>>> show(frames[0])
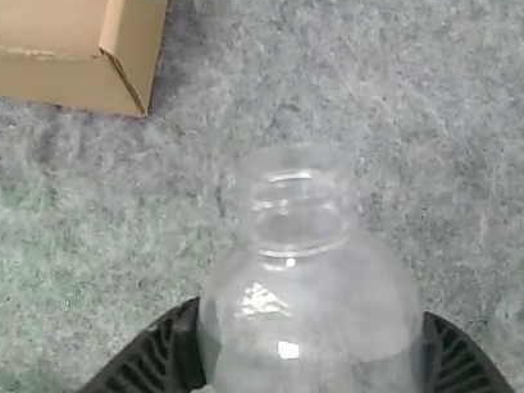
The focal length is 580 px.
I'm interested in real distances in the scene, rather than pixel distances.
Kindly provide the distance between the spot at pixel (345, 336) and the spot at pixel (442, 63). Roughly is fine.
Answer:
~13 centimetres
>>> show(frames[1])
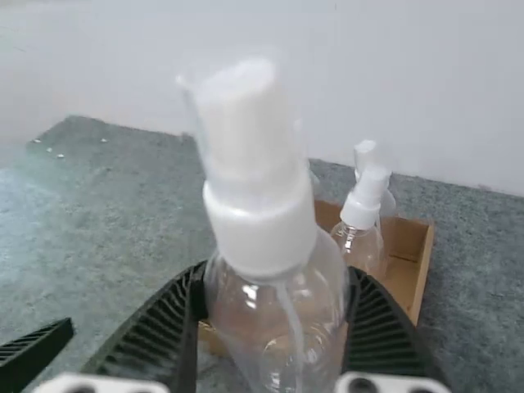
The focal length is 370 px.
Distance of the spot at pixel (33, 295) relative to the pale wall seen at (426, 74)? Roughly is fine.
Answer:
~53 centimetres
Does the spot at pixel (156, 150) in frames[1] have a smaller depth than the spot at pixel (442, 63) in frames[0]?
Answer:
No
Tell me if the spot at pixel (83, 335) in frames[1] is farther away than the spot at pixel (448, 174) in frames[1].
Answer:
No
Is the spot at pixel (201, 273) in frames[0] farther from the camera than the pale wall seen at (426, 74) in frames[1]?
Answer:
No
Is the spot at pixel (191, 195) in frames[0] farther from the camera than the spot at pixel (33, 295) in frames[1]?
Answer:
No
